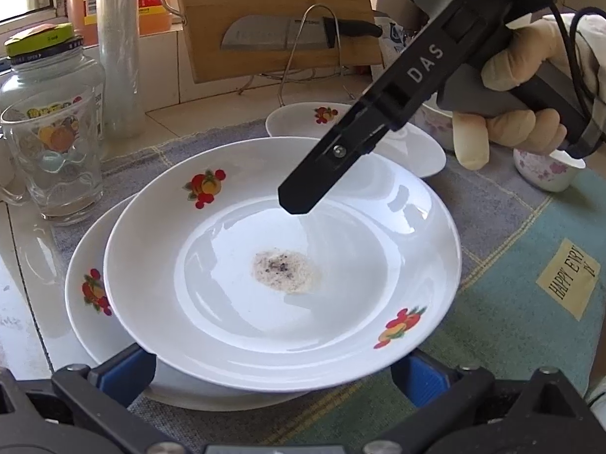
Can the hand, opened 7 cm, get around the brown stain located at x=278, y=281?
yes
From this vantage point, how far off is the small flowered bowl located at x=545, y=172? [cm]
34.8 cm
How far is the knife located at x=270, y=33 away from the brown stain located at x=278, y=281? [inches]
14.7 in
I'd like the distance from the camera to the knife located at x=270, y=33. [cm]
41.2 cm
